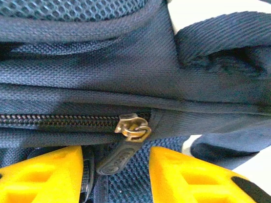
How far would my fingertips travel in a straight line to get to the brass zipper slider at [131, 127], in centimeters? 1.7 centimeters.
